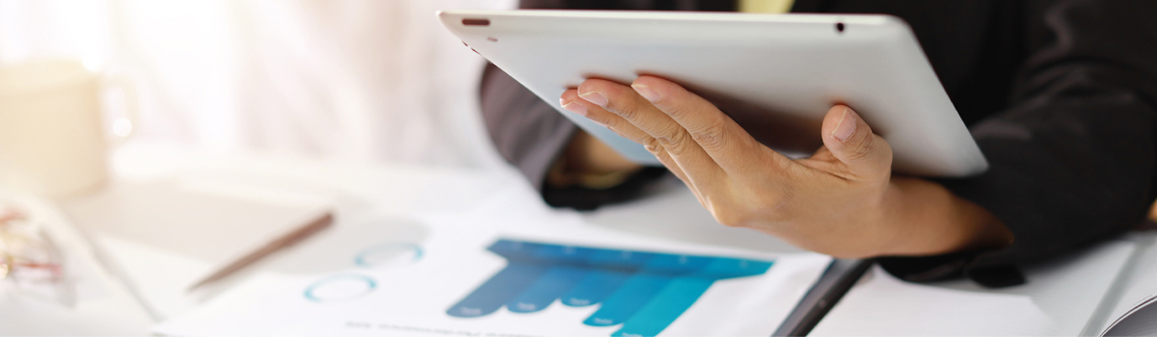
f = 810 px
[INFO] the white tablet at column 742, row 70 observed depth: 33 cm
